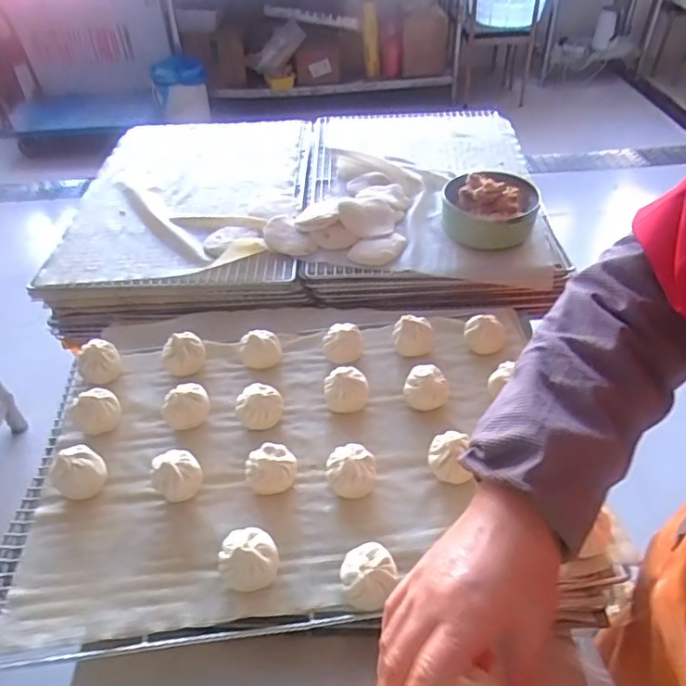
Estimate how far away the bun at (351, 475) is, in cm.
58.9
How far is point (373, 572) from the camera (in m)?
0.48
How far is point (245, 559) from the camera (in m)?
0.50
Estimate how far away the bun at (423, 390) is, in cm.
67.0
